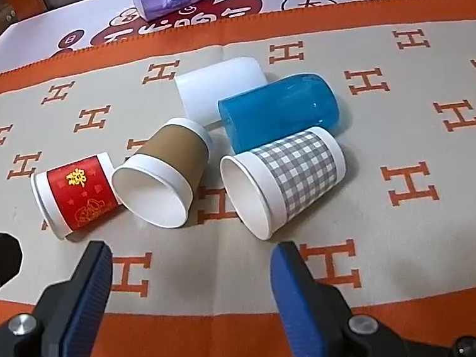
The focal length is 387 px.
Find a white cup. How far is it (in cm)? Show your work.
Location: (221, 87)
Edges: (183, 105), (266, 78)
Size in the image = sqrt((266 - 183)**2 + (105 - 78)**2) = 87 px
Actual size ~ 9.0 cm
Depth = focal length * actual size / size in the image = 387 * 9.0 / 87 = 40.0 cm
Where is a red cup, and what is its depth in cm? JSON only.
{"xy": [77, 191], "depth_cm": 33.6}
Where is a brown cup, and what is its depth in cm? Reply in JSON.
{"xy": [168, 166], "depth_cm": 31.6}
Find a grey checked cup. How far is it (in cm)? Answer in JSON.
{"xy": [287, 179], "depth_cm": 27.7}
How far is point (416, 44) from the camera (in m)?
0.42
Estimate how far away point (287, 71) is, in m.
0.45
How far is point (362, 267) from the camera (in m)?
0.27
